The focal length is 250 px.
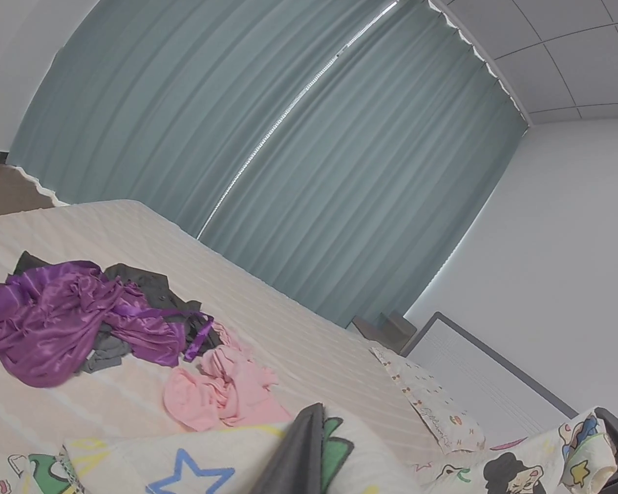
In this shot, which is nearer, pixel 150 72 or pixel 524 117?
pixel 150 72

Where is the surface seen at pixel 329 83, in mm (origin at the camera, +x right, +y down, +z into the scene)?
(117, -1062, 1500)

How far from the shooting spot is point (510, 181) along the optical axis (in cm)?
175.2

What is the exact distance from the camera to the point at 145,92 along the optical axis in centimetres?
130.5

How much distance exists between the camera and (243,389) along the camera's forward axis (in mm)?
400

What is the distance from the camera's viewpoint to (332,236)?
1710 millimetres

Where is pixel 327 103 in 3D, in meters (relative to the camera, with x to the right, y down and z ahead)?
(0.109, -0.922, 1.526)

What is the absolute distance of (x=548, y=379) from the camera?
2.585 ft

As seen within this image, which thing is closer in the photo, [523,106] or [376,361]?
[376,361]

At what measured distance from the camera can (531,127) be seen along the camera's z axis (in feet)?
5.958

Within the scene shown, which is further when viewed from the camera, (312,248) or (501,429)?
(312,248)

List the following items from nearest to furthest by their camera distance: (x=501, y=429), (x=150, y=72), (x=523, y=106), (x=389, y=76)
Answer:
(x=501, y=429) → (x=150, y=72) → (x=389, y=76) → (x=523, y=106)

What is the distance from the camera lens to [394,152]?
1672mm

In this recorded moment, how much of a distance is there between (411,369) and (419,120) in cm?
166.1

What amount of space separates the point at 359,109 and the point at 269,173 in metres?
0.727

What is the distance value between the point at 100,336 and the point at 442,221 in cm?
209.7

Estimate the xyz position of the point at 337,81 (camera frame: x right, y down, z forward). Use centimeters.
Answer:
(17.0, -108.0, 150.5)

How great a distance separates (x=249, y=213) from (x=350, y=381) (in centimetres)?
114.7

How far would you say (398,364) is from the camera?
1205mm

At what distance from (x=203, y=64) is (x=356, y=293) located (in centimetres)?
185.7

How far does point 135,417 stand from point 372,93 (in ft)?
6.365

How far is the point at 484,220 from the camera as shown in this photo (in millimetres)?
1794

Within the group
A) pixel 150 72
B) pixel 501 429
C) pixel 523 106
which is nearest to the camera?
pixel 501 429
